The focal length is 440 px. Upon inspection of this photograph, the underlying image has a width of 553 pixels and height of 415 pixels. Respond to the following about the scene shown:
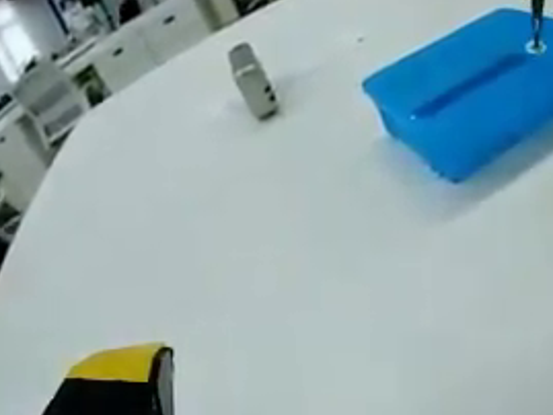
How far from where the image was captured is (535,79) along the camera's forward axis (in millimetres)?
253

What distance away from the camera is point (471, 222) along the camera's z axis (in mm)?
257

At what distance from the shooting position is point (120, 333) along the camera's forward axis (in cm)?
35.6

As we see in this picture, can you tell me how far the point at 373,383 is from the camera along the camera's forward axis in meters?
0.22

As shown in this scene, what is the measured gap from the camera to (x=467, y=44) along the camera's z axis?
0.35 metres

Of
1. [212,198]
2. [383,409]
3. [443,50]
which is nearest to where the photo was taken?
[383,409]

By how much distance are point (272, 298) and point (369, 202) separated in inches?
4.03

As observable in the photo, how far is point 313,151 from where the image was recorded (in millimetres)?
412

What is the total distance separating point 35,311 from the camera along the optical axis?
463mm

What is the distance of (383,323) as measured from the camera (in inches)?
9.51

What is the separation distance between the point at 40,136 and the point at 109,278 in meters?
2.81

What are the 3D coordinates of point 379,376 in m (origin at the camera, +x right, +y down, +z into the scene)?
(0.051, 0.093, 0.219)

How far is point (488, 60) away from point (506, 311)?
0.26 m

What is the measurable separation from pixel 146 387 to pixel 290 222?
0.26m

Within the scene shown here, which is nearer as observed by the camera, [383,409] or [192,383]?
[383,409]

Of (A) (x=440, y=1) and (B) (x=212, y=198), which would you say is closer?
(B) (x=212, y=198)

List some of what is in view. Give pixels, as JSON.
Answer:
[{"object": "tweezers", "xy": [537, 13]}]

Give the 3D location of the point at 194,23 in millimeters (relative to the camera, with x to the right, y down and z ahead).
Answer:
(-559, -1105, 2507)
